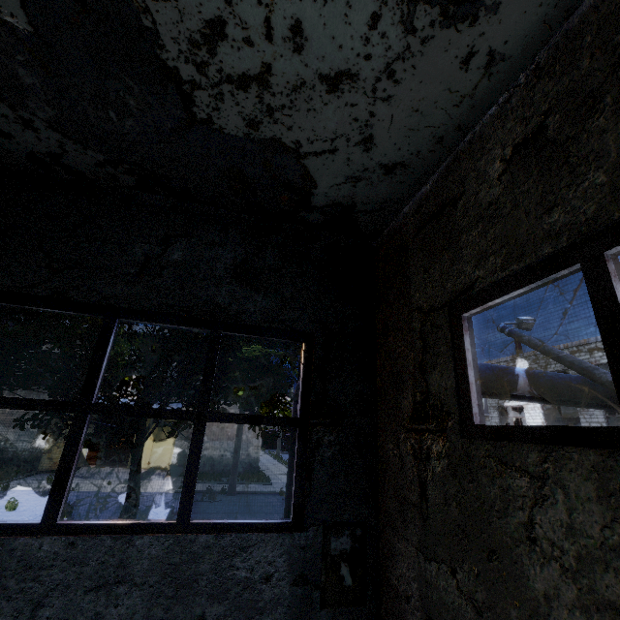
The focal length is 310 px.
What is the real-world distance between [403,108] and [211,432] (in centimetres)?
2540

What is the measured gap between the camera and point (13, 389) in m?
6.09

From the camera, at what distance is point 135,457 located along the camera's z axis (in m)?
8.54

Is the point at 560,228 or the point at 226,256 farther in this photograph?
the point at 226,256

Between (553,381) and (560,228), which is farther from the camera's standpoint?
(553,381)

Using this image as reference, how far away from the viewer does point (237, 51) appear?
2.79 meters

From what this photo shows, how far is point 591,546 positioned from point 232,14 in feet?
14.7

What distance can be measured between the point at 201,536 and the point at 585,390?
26.3 feet

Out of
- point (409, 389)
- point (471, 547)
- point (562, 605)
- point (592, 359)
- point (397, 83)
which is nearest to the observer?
point (562, 605)

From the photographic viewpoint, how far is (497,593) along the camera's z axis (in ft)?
7.54

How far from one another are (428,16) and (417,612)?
538 cm

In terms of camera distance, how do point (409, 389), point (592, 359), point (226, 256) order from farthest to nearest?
point (592, 359) > point (226, 256) > point (409, 389)

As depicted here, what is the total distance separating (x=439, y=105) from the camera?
10.3 ft

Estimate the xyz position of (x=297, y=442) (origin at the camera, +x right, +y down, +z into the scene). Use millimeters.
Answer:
(-159, 1740, 4078)

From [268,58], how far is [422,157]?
6.59ft

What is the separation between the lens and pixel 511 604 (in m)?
2.19

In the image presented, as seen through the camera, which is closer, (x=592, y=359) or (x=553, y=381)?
(x=553, y=381)

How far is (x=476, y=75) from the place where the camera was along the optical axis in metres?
2.85

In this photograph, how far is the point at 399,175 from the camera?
158 inches

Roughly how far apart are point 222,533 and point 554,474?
3350mm

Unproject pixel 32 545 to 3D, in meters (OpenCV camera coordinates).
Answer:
(-2.75, 2.33, 3.07)

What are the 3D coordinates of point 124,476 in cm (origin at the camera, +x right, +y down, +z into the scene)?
(-1237, 1108, 2067)

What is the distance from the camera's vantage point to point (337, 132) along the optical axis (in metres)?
3.49
